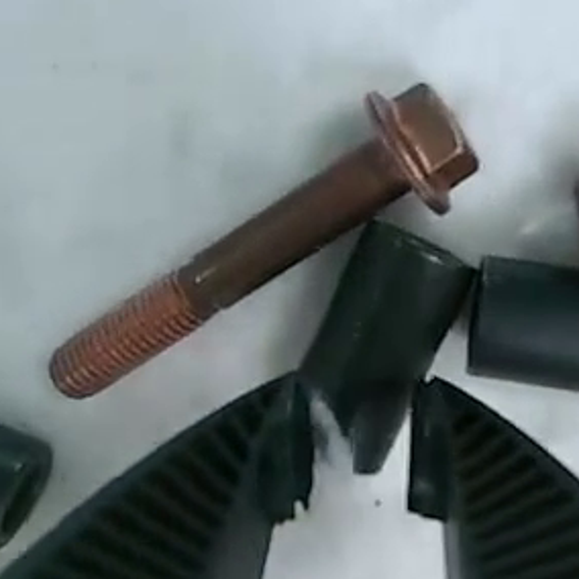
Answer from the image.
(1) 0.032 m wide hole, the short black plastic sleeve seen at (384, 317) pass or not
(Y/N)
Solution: Y
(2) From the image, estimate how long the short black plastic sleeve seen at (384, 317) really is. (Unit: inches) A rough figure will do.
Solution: 1 in
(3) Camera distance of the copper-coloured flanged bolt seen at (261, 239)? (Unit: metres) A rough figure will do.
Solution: 0.13 m
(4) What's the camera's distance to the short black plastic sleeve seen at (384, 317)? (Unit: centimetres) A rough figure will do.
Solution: 13 cm
